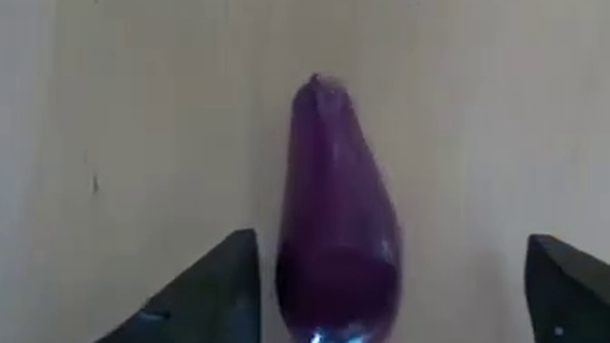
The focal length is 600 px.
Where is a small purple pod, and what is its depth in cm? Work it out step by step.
Location: (340, 215)
Opposite edges: (282, 219), (396, 219)
Size in pixels = 396 - 282 = 114 px
Real size: about 2.2 cm
Depth = focal length * real size / size in pixels = 600 * 2.2 / 114 = 11.6 cm
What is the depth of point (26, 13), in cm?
14.1
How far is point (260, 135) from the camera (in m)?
0.133
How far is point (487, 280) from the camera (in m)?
0.126
